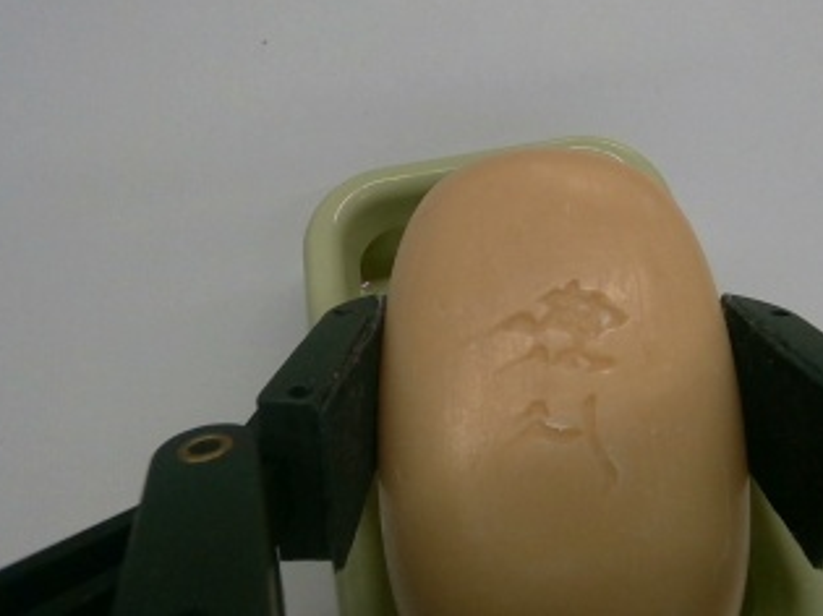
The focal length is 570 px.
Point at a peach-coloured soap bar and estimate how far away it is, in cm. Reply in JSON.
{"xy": [565, 468], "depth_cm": 7.3}
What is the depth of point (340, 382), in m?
0.073
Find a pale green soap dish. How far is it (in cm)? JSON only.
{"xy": [356, 225], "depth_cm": 13.1}
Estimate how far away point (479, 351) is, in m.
0.079
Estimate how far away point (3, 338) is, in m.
0.148
